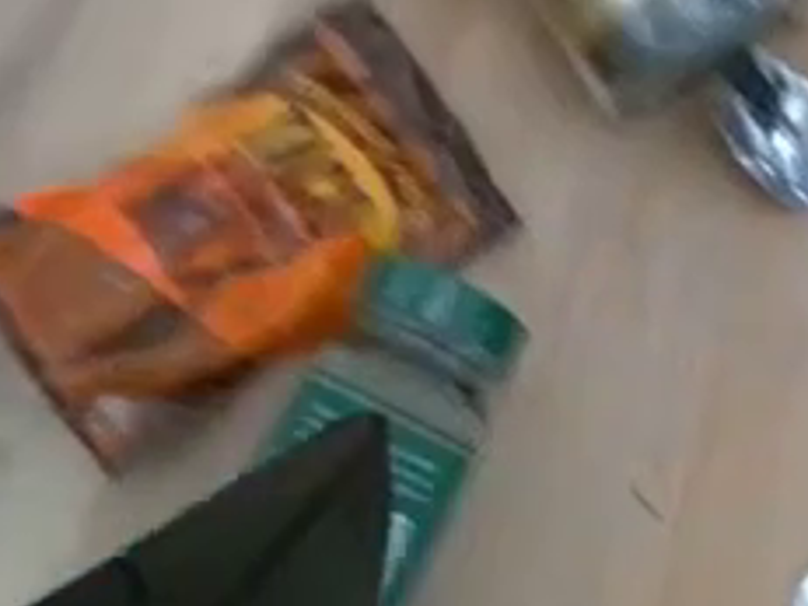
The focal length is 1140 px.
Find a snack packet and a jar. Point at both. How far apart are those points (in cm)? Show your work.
Snack packet: pixel (229, 225), depth ≈ 26.6 cm
Jar: pixel (435, 432), depth ≈ 24.5 cm
Offset across the image ≈ 6.8 cm
Depth offset = 26.6 - 24.5 = 2.1 cm
Total distance = √(offset across the image² + depth offset²) = √(6.8² + 2.1²) = 7.1 cm
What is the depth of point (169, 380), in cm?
25.6
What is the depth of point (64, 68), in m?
0.288
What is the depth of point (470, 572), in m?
0.281
